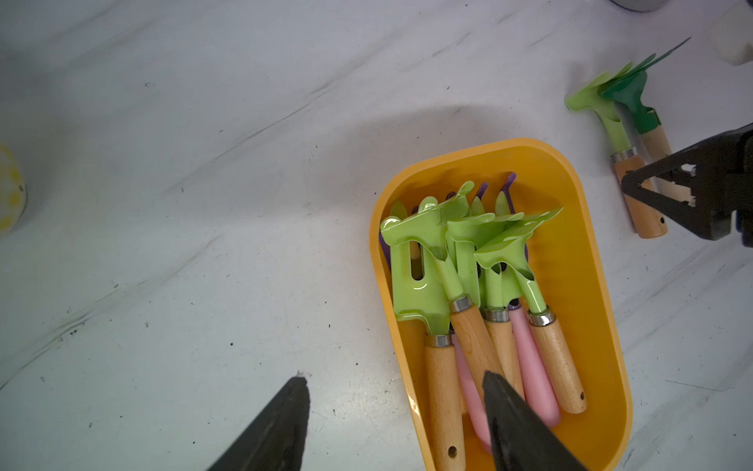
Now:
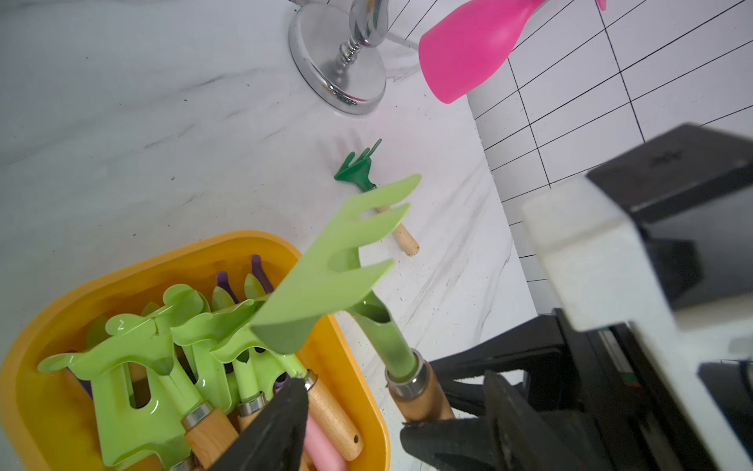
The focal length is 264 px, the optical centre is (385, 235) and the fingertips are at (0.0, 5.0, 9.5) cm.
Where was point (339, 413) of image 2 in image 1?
[570, 362]
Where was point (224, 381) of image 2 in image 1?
[476, 283]
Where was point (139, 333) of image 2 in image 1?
[426, 219]
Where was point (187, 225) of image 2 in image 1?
[453, 135]
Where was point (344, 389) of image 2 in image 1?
[577, 341]
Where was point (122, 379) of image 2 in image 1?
[408, 253]
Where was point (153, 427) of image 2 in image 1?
[423, 299]
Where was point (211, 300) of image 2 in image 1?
[471, 208]
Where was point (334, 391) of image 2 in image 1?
[566, 339]
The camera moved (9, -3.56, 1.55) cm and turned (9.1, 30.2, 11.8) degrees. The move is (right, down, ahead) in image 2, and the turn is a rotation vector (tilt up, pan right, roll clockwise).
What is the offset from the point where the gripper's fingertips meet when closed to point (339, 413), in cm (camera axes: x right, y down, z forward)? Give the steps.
Match in image 1: (570, 362)
Lens distortion: small
Corrected for the turn = (570, 362) rotated by (-9.1, -30.2, -11.8) degrees = (436, 362)
Shift in x = 436 - 339 = 97 px
Pixels from centre = 436 - 385 = 51 px
Depth = (focal length × move right - pixels from centre × move ahead) / shift = (264 × 9 - 51 × 1.55) / 97 = (2376 - 79.05) / 97 = 2296.95 / 97 = 23.7 cm
Right of the camera ≈ -4.2 cm
Down from the camera ≈ 15.0 cm
Offset = (right, down, depth) - fingertips = (-4.2, 15.0, 23.7) - (0.0, 5.0, 9.5) = (-4.2, 10.0, 14.2) cm
If I closed now, would that point be between the fingertips? no
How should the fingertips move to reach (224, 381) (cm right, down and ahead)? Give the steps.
Match in image 1: (476, 283)
Lens distortion: small
Corrected for the turn = (476, 283) rotated by (-9.1, -30.2, -11.8) degrees = (347, 320)
Shift in x = 347 - 224 = 123 px
Pixels from centre = 347 - 385 = -38 px
Depth = (focal length × move right - pixels from centre × move ahead) / shift = (264 × 9 - (-38) × 1.55) / 123 = (2376 - (-58.9)) / 123 = 2434.9 / 123 = 19.8 cm
Right of the camera ≈ -12.1 cm
Down from the camera ≈ 10.3 cm
Offset = (right, down, depth) - fingertips = (-12.1, 10.3, 19.8) - (0.0, 5.0, 9.5) = (-12.1, 5.3, 10.3) cm
If I closed now, would that point be between the fingertips? no
